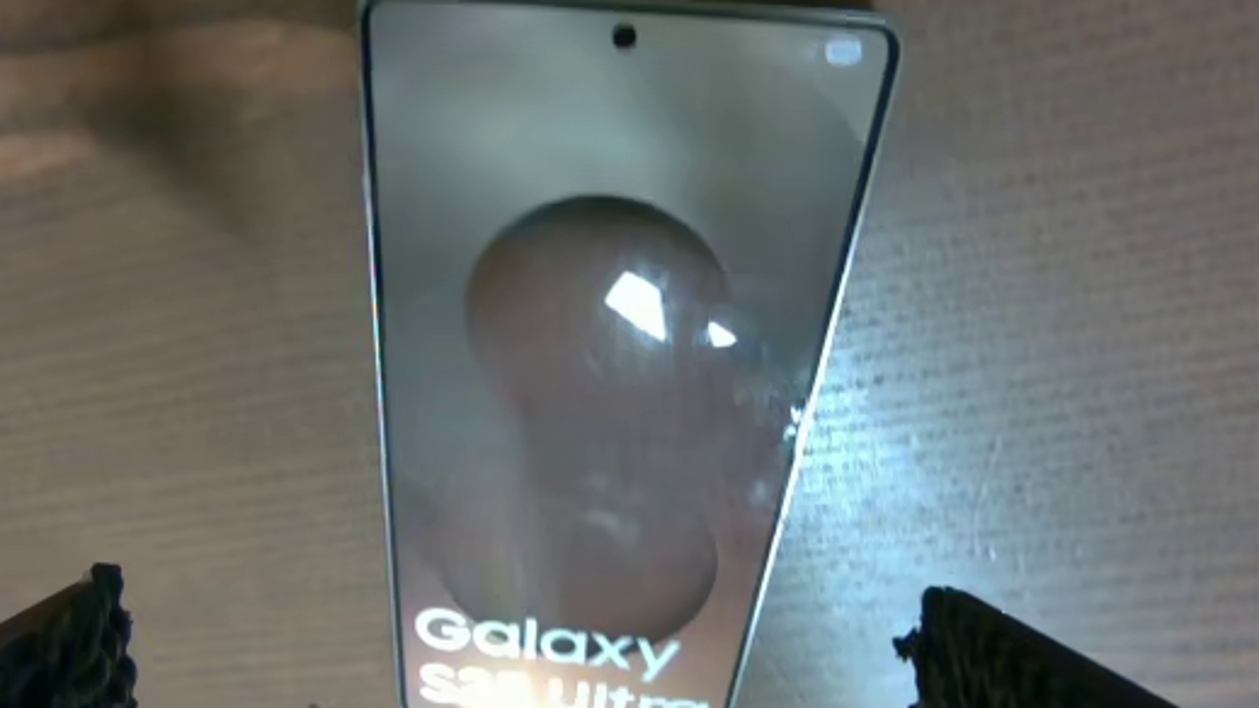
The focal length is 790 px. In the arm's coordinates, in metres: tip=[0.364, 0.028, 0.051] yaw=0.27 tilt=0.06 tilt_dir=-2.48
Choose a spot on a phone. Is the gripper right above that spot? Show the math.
Phone: at (610, 401)
Where the gripper would land: (553, 398)
Gap right in the image ≈ 0.010 m
Gap up in the image ≈ 0.000 m
Image right, in the arm's axes = (cos(yaw), sin(yaw)) = (cos(0.27), sin(0.27)) = (0.964, 0.267)
Image up, in the arm's axes = (-sin(yaw), cos(yaw)) = (-0.267, 0.964)
Move = gap right * image right + gap up * image up = 0.010 * (0.964, 0.267) + 0.000 * (-0.267, 0.964) = (0.010, 0.003) m
Target = tip + move = (0.364, 0.028) + (0.010, 0.003) = (0.374, 0.031) m
Distance to move = sqrt(0.010^2 + 0.003^2) = 0.010 m
Lined up (within 0.02 m)? 0.010 < 0.02, so yes
